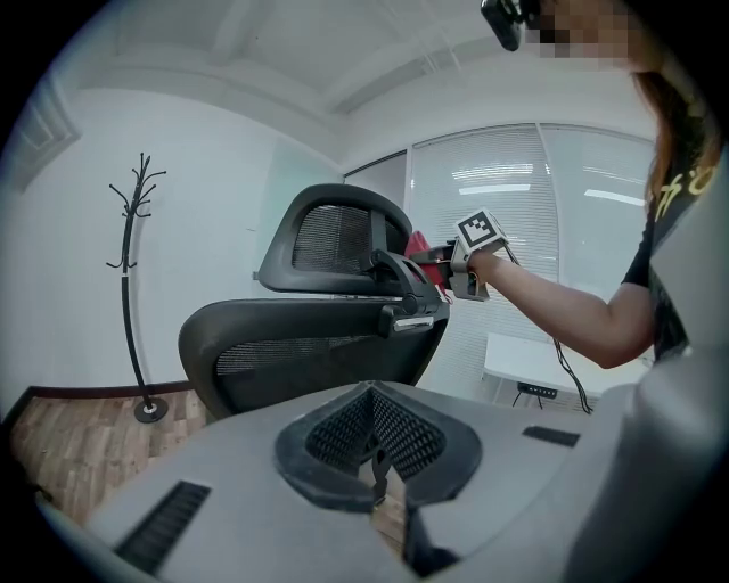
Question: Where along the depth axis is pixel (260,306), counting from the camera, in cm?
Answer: 14.4 cm

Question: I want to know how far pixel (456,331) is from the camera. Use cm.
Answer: 113.0 cm

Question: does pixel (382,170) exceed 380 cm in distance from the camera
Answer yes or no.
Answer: No

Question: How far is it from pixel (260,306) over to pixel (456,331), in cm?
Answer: 126.2 cm

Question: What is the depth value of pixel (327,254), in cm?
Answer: 26.6 cm

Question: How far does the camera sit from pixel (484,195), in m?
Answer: 1.002 m

